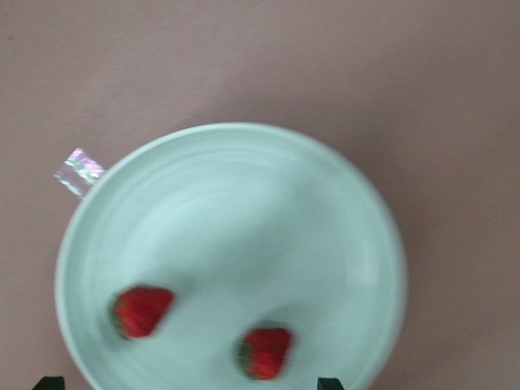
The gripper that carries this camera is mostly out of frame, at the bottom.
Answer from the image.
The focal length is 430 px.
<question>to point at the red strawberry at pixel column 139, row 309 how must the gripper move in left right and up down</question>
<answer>The move is 3.5 cm to the left and 0.9 cm up.</answer>
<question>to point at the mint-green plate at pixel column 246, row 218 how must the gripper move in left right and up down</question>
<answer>The move is 2.6 cm to the right and 5.9 cm up.</answer>
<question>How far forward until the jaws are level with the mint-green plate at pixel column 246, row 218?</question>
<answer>9.7 cm from the fingertips.</answer>
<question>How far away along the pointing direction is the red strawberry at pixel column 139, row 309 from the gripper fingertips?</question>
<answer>Approx. 7.5 cm.</answer>
